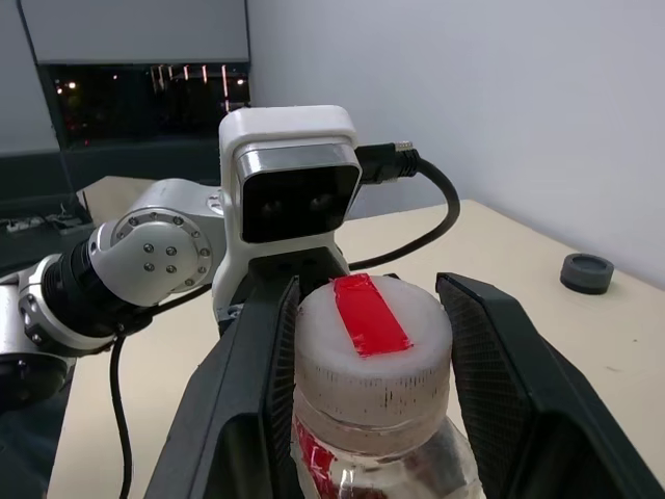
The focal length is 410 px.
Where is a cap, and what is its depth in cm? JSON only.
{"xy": [372, 349], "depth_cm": 8.2}
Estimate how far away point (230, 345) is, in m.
0.070
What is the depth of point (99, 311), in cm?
24.0
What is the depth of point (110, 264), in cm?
22.5
